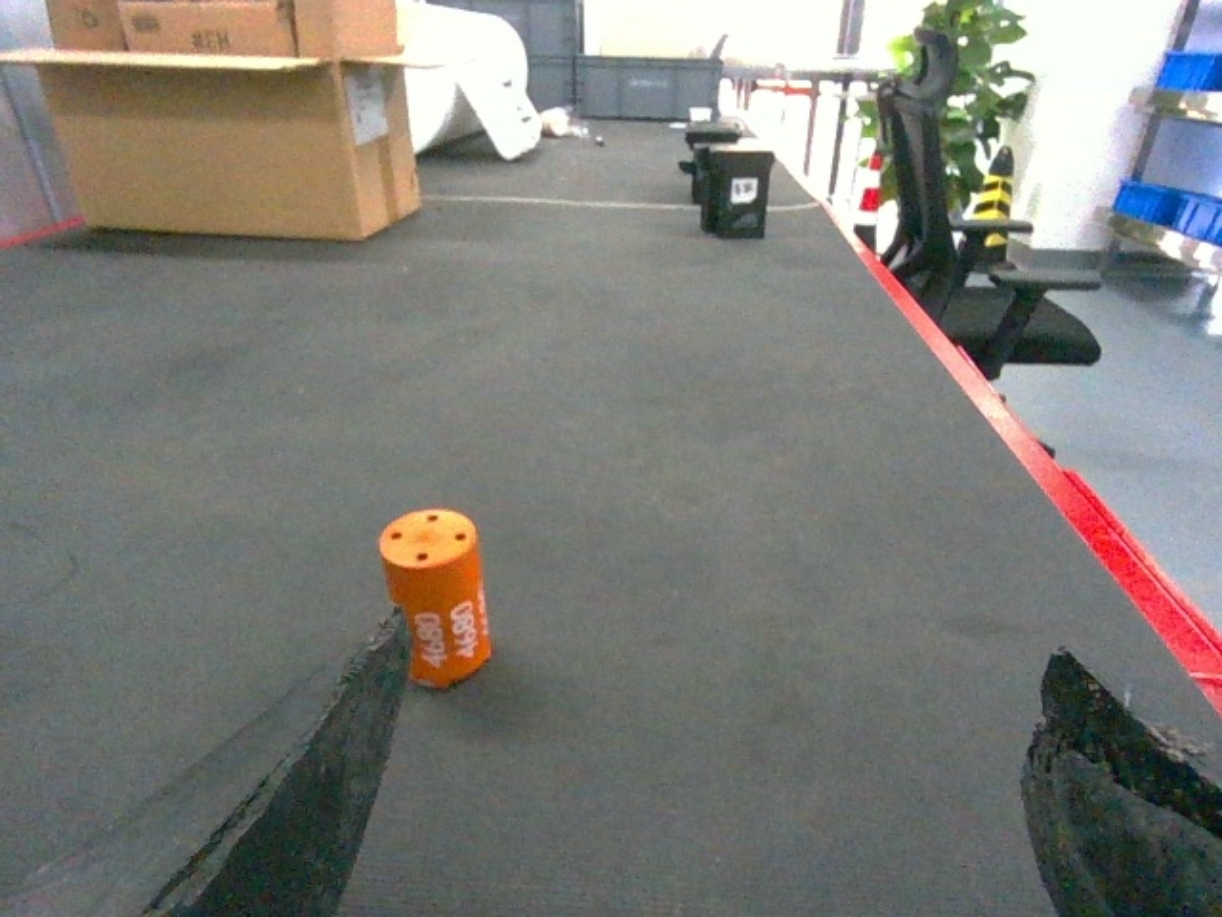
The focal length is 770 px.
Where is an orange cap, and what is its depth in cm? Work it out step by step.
Position in the image: (436, 598)
Edge pixels: (421, 511), (461, 680)
Span in pixels = √((461 − 421)² + (680 − 511)²) = 174 px
Real span ≈ 8.7 cm
Distance from the camera = focal length × real span / span in pixels = 770 × 8.7 / 174 = 38.5 cm
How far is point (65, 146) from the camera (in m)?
1.131
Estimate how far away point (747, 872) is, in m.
0.307
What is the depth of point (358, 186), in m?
1.125
